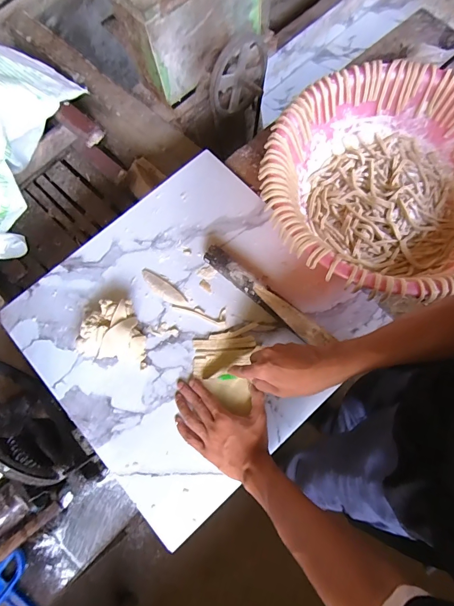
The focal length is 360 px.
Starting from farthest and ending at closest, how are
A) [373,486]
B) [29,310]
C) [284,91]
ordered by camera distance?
[284,91], [29,310], [373,486]

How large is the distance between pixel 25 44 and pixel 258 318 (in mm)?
1251

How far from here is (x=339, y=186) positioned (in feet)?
2.17

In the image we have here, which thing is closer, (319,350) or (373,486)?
(319,350)

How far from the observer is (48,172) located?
125.2cm

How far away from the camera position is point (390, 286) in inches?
19.13

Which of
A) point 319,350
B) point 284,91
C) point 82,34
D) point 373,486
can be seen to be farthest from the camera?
point 284,91

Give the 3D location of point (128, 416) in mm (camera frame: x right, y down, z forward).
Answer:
(-157, 185, 585)

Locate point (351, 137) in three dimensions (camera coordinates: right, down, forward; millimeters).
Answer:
(243, -318, 678)

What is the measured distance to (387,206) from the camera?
61.8 centimetres

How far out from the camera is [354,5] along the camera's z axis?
5.912 ft

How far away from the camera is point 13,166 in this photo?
979 mm

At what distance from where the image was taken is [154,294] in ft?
2.10

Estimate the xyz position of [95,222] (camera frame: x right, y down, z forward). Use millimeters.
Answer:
(-412, -253, 1180)

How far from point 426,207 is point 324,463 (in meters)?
0.53

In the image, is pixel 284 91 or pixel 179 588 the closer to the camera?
pixel 179 588

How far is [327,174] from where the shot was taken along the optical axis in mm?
669

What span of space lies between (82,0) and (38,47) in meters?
0.35

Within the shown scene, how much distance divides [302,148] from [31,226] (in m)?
0.93

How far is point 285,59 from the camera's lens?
175.0 cm

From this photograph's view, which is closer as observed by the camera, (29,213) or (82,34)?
(29,213)

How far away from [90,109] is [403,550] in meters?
1.45

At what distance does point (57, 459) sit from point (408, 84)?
0.88m
